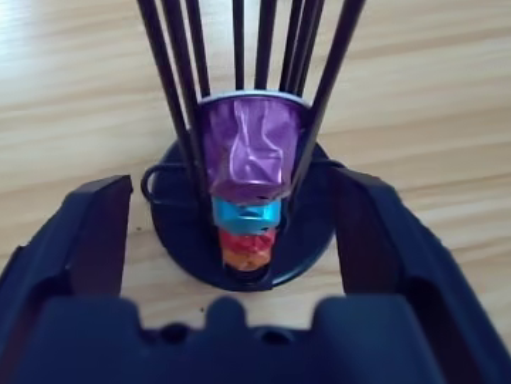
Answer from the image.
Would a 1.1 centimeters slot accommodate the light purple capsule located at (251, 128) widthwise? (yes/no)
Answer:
no
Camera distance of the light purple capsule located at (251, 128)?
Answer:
The estimated depth of the light purple capsule located at (251, 128) from the camera is 11.1 centimeters.
